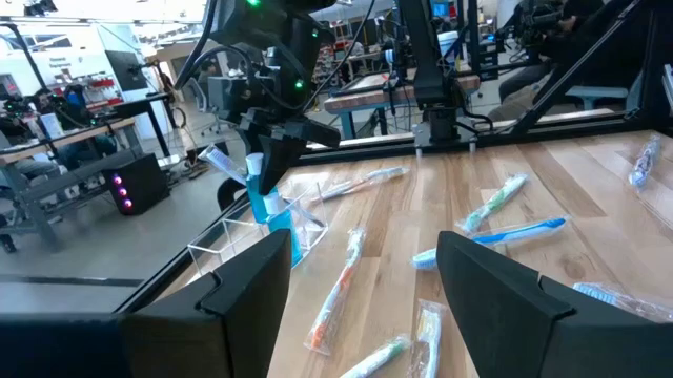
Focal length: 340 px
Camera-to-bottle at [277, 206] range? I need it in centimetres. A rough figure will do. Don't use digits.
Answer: Forty-two centimetres
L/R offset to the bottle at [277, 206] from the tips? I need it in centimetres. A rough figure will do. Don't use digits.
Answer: Left nine centimetres
